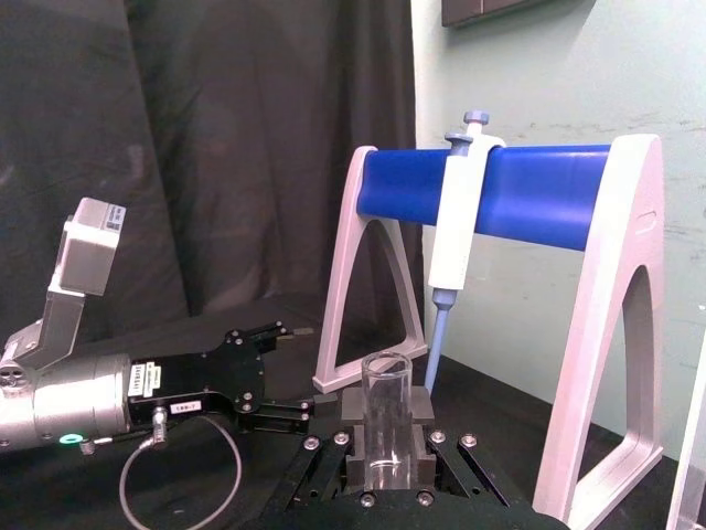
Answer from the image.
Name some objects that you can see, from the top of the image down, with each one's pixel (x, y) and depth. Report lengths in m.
- black curtain: [227, 133]; 0.726 m
- white and blue pipette: [466, 163]; 0.325 m

